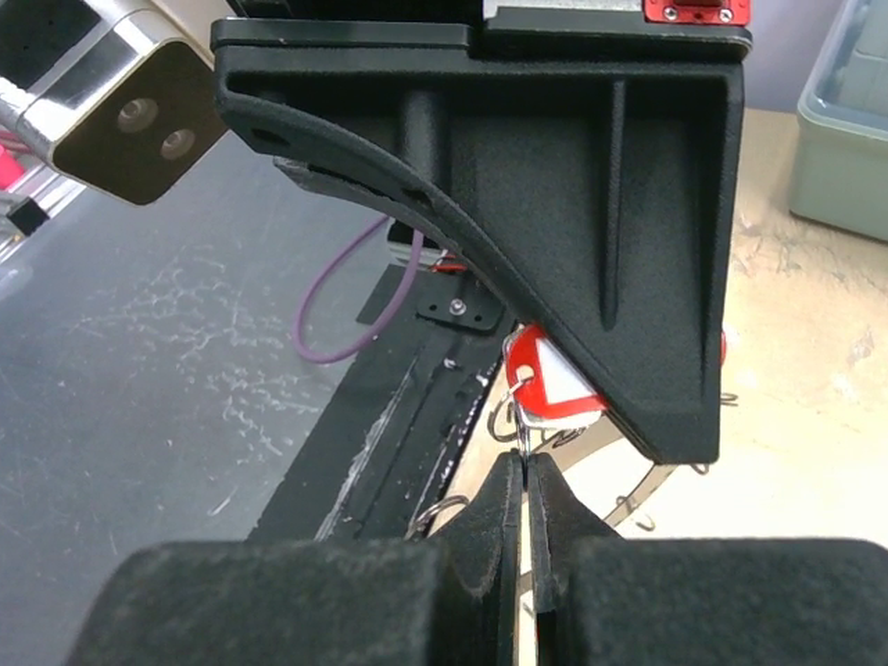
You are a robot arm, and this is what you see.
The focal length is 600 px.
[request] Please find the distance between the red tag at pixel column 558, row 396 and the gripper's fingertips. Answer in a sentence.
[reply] Distance from the claw tips to the red tag at pixel column 558, row 396 is estimated at 2.4 cm.
